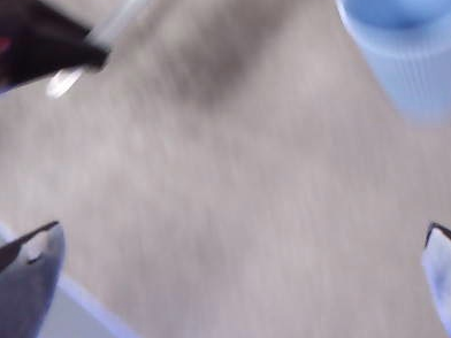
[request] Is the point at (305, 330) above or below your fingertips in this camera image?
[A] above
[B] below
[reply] B
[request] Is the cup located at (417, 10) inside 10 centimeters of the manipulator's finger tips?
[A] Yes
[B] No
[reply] B
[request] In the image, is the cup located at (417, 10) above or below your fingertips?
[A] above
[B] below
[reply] A
